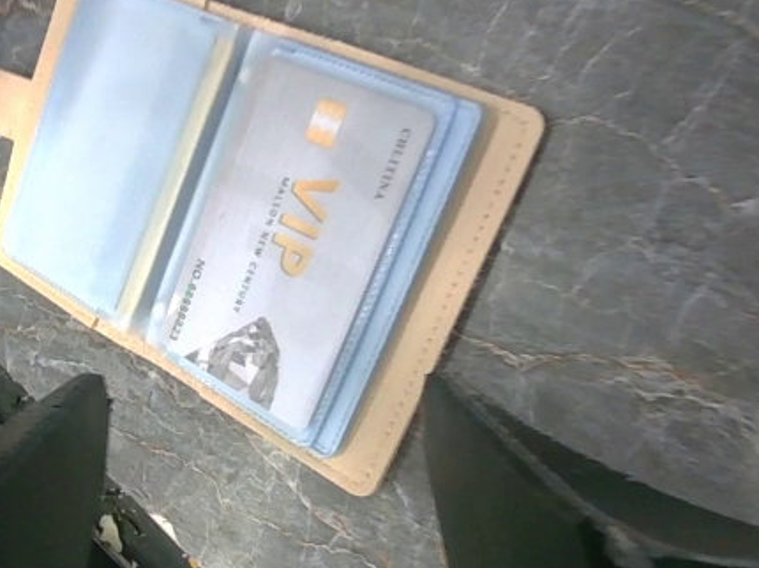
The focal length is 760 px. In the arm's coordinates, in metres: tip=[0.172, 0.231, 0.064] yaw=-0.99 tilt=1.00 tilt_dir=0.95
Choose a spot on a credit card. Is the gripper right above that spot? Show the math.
Credit card: at (304, 256)
Where the gripper would land: (359, 371)
Gap right in the image ≈ -0.015 m
Gap up in the image ≈ 0.029 m
Image right, in the arm's axes = (cos(yaw), sin(yaw)) = (cos(-0.99), sin(-0.99)) = (0.549, -0.836)
Image up, in the arm's axes = (-sin(yaw), cos(yaw)) = (0.836, 0.549)
Move = gap right × image right + gap up × image up = -0.015 × (0.549, -0.836) + 0.029 × (0.836, 0.549) = (0.016, 0.028) m
Target = tip + move = (0.172, 0.231) + (0.016, 0.028) = (0.188, 0.259) m
Distance to move = √(0.016² + 0.028²) = 0.032 m
Lined up (within 0.02 m)? 0.032 ≥ 0.02, so no
